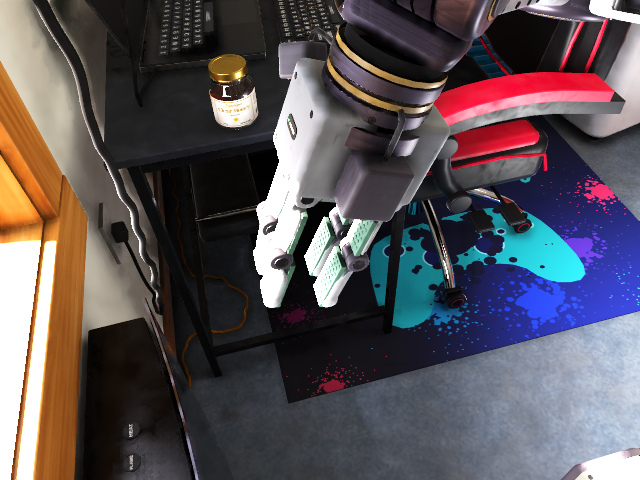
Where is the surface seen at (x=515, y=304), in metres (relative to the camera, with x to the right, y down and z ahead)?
(0.549, 0.181, 1.471)

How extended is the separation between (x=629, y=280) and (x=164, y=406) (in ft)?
4.516

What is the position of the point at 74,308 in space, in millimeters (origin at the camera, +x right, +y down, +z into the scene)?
(-328, 92, 701)

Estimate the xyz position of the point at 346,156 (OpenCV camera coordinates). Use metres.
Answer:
(0.014, -0.045, 0.283)

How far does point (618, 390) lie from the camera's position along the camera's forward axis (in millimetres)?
1299

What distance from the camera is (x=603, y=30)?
1.019 m

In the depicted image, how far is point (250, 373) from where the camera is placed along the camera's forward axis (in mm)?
1371

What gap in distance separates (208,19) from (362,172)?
92.8 centimetres

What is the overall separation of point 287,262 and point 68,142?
0.731m

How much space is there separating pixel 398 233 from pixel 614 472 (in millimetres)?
587

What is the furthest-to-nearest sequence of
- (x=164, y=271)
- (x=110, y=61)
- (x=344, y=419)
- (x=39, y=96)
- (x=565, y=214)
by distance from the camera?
(x=565, y=214) → (x=164, y=271) → (x=344, y=419) → (x=110, y=61) → (x=39, y=96)

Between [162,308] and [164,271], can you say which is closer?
[162,308]

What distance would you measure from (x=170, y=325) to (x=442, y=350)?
734mm

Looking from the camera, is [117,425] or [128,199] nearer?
[128,199]

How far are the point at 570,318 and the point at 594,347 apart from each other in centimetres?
9.5

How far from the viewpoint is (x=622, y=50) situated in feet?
5.416

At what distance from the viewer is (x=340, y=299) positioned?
1.507m

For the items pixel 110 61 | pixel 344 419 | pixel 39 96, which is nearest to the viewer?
pixel 39 96

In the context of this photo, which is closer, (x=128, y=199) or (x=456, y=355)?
(x=128, y=199)

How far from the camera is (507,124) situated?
1.189 meters

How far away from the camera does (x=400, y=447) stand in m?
1.230

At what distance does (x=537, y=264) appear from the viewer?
1560mm

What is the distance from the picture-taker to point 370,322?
57.19 inches
